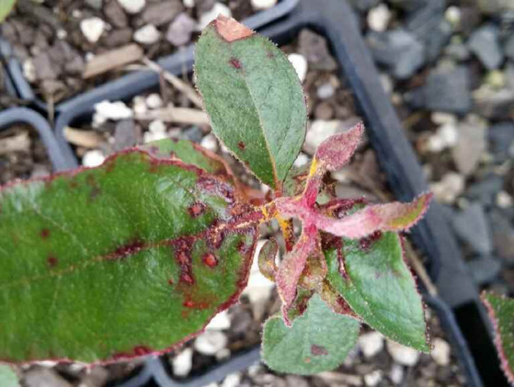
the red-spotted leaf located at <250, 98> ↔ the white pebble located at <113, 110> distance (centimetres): 5.5
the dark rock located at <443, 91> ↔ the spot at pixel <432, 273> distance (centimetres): 5.8
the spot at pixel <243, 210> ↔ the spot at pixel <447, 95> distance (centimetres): 11.5
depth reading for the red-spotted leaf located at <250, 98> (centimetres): 15.8
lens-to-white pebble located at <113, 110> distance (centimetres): 20.5
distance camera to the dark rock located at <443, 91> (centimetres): 25.3
